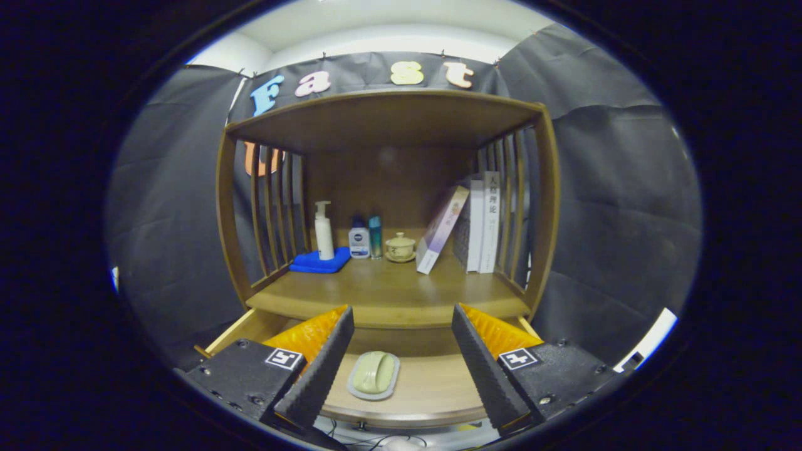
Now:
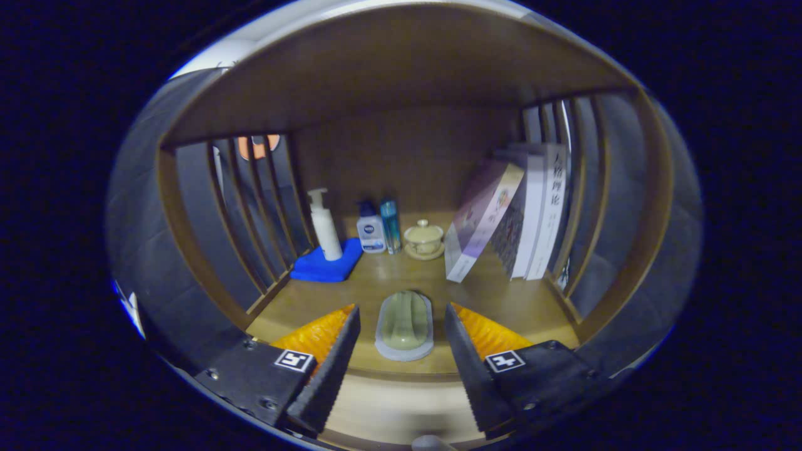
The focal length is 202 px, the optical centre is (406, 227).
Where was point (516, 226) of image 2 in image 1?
[467, 231]
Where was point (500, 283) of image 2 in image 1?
[459, 275]
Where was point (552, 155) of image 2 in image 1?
[488, 178]
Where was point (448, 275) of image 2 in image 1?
[418, 268]
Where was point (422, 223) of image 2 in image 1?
[400, 234]
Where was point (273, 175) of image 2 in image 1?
[290, 185]
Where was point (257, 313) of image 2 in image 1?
[258, 289]
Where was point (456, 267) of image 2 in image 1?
[423, 261]
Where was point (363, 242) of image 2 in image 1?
[352, 248]
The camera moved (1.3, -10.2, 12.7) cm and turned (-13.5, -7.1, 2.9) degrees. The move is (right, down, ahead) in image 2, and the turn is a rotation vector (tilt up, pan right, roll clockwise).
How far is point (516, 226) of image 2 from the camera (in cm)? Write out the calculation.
In image 1: (467, 231)
Lens distortion: too large to triangulate
Estimated depth ≈ 29.7 cm
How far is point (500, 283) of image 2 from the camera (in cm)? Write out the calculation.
In image 1: (459, 275)
Lens distortion: too large to triangulate
Estimated depth ≈ 32.4 cm
